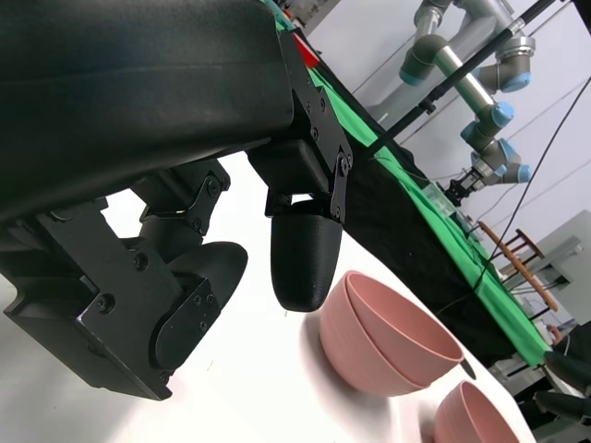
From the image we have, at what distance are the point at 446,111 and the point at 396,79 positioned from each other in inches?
12.98

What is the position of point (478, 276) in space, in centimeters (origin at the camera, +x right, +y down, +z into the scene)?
(48.6, 15.0, 99.4)

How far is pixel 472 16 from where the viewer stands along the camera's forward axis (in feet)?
5.354

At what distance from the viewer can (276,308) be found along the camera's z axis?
12.50 inches

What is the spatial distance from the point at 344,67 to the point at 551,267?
149.3cm

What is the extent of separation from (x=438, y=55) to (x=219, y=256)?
164.6 centimetres

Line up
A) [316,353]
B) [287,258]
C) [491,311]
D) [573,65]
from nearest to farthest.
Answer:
[287,258] → [316,353] → [491,311] → [573,65]

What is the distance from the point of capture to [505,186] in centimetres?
209.4

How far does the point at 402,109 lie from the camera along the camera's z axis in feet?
6.114

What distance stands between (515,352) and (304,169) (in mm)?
1180

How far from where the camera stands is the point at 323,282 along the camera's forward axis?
132 millimetres

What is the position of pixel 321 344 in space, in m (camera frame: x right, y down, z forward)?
(0.019, 0.112, 0.333)

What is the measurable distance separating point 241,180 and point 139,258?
364mm

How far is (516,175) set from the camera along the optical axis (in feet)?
4.884

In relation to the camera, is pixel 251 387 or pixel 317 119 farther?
pixel 251 387

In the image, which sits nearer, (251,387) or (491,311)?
(251,387)

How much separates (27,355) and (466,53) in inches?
76.44

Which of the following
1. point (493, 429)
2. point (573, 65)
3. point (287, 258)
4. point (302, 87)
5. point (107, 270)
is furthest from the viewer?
point (573, 65)

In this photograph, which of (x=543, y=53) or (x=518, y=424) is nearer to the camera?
(x=518, y=424)

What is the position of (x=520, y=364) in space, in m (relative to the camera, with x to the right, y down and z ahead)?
(0.659, 0.429, 1.088)

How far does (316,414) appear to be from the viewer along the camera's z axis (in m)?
0.262

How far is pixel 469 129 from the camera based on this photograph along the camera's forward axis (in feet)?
4.302

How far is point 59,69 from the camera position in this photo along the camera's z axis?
0.052m
